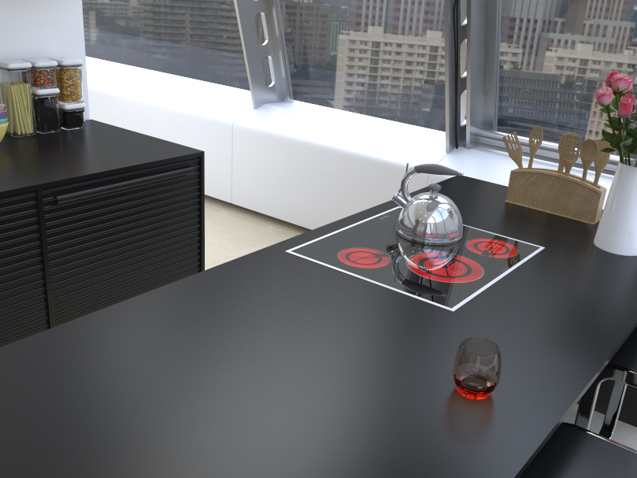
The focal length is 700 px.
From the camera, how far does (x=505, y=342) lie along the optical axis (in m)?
1.62

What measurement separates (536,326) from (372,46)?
10.1 ft

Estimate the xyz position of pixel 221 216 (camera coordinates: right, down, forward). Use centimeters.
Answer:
(-67, -15, 489)

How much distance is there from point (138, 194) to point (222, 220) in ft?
6.35

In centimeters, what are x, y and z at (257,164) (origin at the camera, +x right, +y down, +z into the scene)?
(-41, -50, 476)

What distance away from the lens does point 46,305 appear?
8.85 ft

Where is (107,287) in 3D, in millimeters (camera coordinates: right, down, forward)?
(-865, 202, 2906)

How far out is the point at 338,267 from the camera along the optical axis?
78.0 inches

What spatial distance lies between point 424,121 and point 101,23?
317 centimetres

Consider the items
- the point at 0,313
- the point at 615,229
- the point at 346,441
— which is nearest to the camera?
the point at 346,441

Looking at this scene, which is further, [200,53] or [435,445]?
[200,53]

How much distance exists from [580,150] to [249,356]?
1.58 m

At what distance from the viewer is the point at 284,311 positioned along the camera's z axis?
1710 millimetres

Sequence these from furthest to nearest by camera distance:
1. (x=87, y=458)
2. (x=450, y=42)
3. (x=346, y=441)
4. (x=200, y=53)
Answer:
(x=200, y=53), (x=450, y=42), (x=346, y=441), (x=87, y=458)

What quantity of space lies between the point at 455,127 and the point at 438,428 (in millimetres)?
2951

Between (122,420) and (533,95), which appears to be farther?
(533,95)

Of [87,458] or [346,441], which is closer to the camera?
[87,458]

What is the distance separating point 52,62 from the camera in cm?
316

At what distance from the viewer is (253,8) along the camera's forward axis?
4.66m

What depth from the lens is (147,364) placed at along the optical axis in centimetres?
145

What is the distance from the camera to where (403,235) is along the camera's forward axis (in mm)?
2256

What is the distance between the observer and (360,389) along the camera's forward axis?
4.60 ft

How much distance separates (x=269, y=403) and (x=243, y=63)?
13.9 ft
